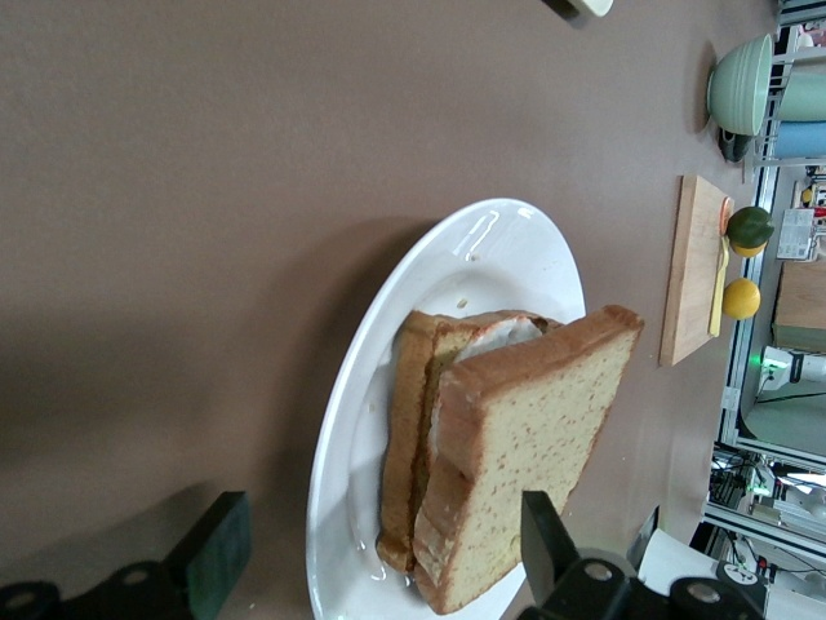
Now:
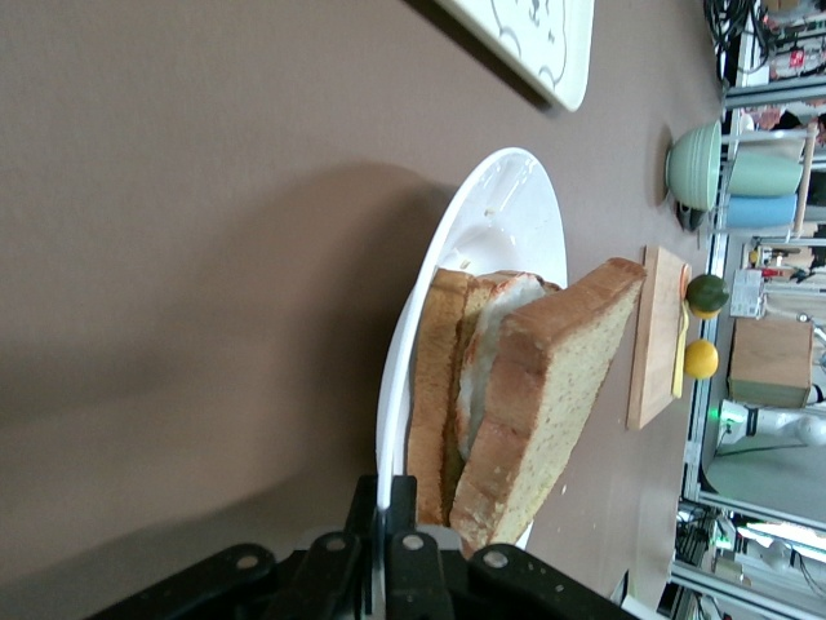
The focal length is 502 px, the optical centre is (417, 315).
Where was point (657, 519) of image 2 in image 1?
[691, 457]
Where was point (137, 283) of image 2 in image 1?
[148, 172]
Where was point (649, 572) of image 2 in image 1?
[681, 510]
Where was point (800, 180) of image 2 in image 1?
out of view
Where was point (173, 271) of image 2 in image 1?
[183, 163]
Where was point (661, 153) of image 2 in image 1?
[703, 73]
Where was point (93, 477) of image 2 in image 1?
[119, 357]
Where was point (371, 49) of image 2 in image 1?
out of view
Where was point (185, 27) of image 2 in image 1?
out of view
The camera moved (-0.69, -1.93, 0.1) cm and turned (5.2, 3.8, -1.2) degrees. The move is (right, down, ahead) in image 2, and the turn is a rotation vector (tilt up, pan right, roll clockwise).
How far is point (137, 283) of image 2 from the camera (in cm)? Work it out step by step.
In image 1: (148, 172)
Lens distortion: small
With the camera's turn undone = (148, 172) rotated by (-5.2, -3.8, 1.2) degrees = (113, 210)
Parallax in y = 210 - 283 = -73 px
Pixels from centre = 210 - 315 = -105 px
Depth = (focal length · move down - pixels from centre · move ahead) / parallax = (502 · (-1.93) - (-105) · 0.1) / (-73) = (-968.86 - (-10.5)) / (-73) = -958.36 / (-73) = 13.1 cm
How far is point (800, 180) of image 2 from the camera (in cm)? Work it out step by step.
In image 1: out of view, so can't triangulate
Estimated depth ≈ 90.7 cm
